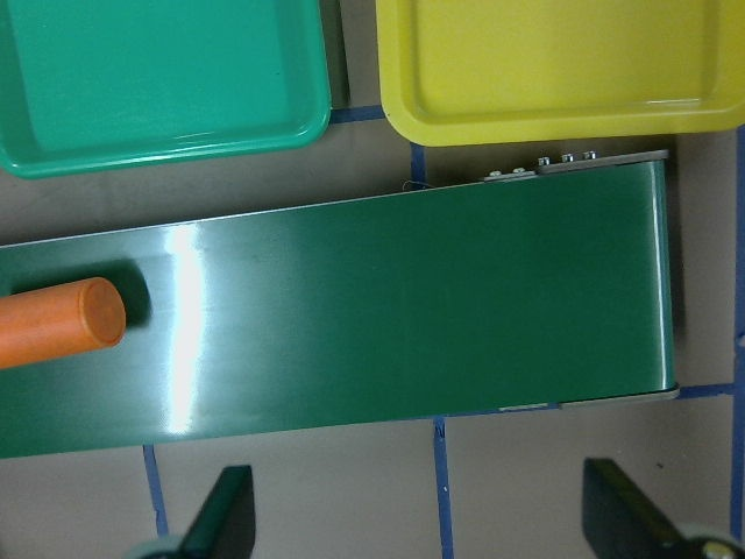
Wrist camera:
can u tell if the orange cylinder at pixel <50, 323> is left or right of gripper Left.
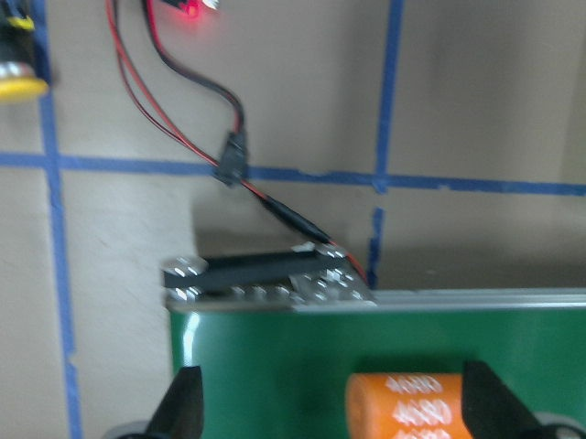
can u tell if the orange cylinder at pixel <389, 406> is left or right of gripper Right.
